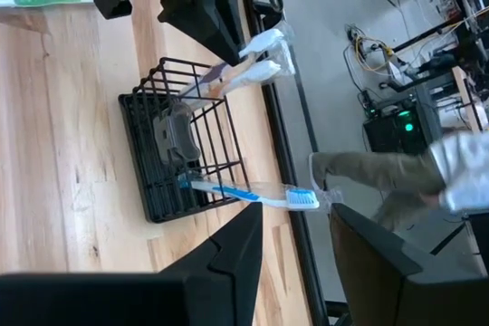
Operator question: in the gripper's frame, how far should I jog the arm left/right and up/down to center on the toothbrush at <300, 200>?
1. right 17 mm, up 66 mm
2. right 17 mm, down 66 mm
2. right 17 mm, down 66 mm
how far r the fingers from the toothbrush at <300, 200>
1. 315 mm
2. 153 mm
2. 153 mm
